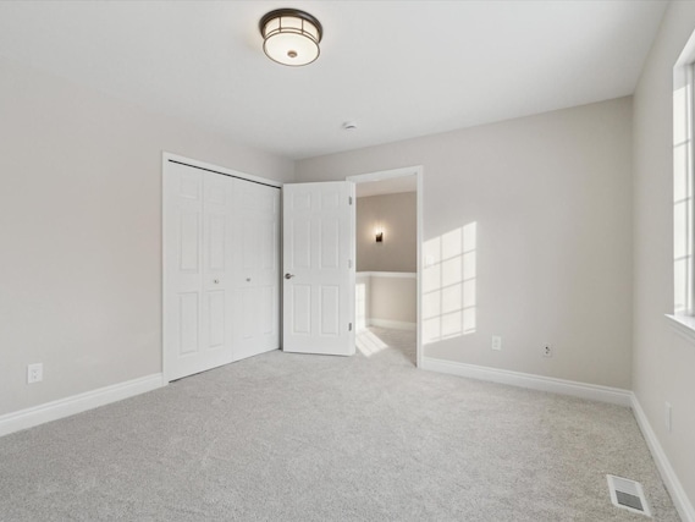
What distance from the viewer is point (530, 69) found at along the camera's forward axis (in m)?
2.47

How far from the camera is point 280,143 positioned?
4.04 meters

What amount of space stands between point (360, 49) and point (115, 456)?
9.14 feet

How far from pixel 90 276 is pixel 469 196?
330 centimetres

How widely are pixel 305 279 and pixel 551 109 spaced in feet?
9.79

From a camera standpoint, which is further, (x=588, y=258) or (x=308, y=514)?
(x=588, y=258)

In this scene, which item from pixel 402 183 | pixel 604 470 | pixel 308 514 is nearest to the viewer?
pixel 308 514

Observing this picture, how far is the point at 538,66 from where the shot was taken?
2443 millimetres

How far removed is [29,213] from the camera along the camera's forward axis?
7.87 ft

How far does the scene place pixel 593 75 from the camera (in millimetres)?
2529

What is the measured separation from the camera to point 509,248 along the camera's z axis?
329 cm

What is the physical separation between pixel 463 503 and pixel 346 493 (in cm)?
54

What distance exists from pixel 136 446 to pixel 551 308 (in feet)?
10.6

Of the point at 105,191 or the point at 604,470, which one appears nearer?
the point at 604,470

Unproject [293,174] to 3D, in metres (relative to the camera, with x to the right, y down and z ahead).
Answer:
(-0.72, -1.15, 4.79)

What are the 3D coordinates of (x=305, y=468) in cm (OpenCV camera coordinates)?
(-22, 110, 192)

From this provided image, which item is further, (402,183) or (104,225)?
(402,183)

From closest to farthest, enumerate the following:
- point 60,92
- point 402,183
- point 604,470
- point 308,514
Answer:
point 308,514 → point 604,470 → point 60,92 → point 402,183

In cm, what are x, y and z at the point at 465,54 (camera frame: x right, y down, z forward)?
(75, -130, 229)

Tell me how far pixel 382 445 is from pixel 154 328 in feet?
7.29

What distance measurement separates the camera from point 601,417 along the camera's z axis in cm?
258

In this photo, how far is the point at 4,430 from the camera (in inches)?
89.1

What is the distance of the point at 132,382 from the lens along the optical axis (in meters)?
2.97
